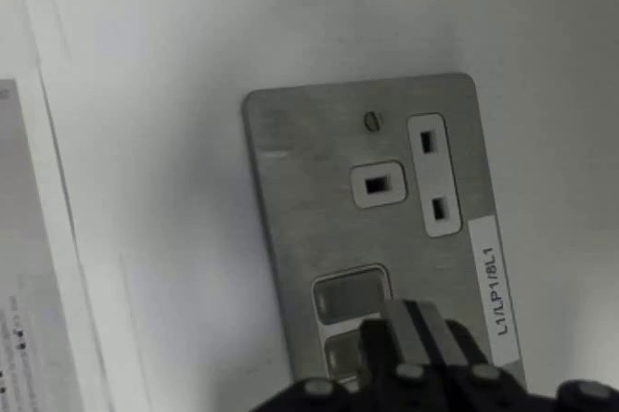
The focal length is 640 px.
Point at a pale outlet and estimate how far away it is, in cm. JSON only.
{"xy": [425, 125], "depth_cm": 20.9}
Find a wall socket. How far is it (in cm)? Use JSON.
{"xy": [367, 148], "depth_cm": 20.0}
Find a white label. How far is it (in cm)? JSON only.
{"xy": [483, 227], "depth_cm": 21.7}
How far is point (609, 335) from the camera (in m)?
0.240
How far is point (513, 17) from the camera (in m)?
0.227
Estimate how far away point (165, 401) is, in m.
0.172
